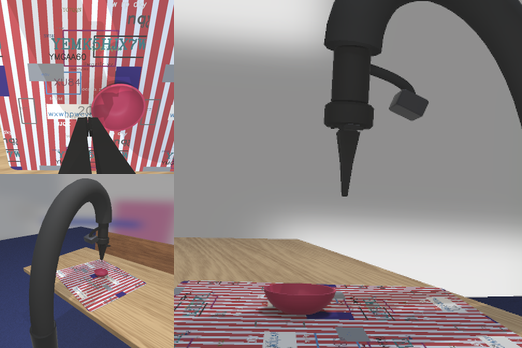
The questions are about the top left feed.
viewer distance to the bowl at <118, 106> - 288 mm.
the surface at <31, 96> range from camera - 277 mm.
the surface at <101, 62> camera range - 260 mm.
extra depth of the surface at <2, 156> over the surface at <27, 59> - 76 mm.
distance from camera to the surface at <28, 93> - 275 mm.
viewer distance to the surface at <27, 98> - 278 mm.
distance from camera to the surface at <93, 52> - 253 mm.
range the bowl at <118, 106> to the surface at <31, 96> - 156 mm.
